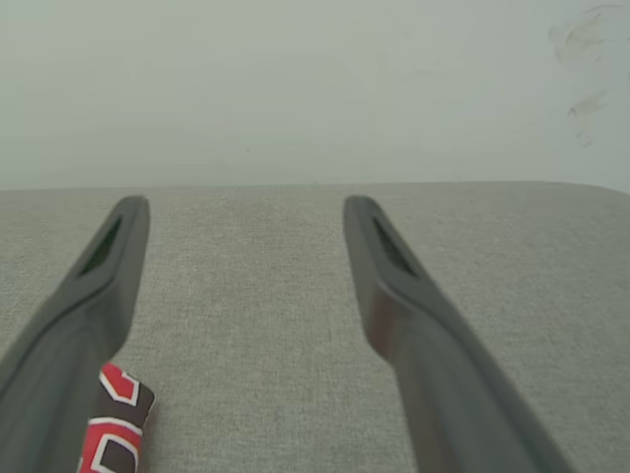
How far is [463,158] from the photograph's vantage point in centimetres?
70.9

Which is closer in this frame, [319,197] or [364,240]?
[364,240]

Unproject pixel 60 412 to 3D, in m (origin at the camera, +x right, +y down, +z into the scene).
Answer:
(-0.034, 0.024, 0.064)

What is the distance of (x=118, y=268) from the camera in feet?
0.273

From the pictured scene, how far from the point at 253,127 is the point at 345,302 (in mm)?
408

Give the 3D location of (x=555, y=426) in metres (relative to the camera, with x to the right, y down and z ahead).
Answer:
(0.117, 0.093, 0.271)

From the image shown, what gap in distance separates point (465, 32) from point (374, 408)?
0.513 metres

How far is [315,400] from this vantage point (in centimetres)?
27.1

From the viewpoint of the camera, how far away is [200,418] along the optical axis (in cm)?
25.6

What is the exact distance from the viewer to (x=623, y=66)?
646 millimetres

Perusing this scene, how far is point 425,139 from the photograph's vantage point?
69.3 centimetres

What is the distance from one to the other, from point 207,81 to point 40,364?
62.7cm

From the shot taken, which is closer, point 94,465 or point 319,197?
point 94,465

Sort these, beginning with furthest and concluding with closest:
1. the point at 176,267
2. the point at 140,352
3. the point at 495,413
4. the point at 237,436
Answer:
1. the point at 176,267
2. the point at 140,352
3. the point at 237,436
4. the point at 495,413

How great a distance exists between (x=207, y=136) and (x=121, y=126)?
0.127 metres

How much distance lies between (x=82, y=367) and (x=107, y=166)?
0.703m

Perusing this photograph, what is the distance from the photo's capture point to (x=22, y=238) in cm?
39.4

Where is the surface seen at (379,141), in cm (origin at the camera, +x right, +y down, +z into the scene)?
(8.8, -13.5, 69.4)

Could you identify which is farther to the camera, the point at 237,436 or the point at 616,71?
the point at 616,71

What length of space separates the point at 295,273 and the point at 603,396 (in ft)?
0.620

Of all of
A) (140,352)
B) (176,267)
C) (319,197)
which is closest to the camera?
(140,352)

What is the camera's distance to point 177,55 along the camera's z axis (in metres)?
0.621

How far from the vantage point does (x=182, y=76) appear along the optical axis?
635mm
